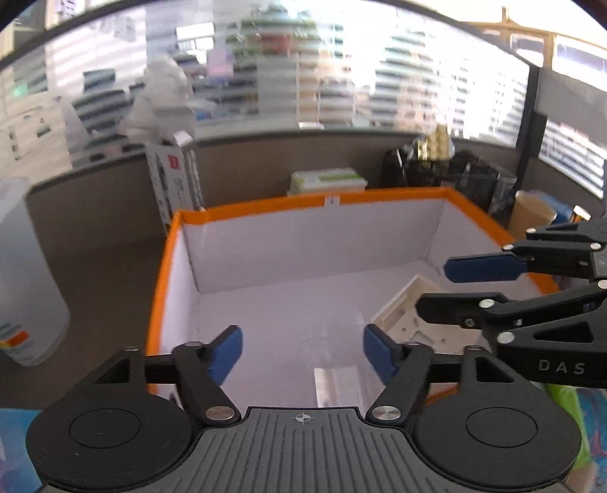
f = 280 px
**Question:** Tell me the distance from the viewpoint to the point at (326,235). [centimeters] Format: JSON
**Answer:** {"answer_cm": 27.7}

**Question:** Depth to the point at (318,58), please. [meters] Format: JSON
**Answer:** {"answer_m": 0.293}

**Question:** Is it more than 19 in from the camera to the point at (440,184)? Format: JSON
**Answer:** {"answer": false}

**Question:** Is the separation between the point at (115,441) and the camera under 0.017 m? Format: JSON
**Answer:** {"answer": false}

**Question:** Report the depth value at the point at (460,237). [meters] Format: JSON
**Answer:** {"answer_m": 0.275}

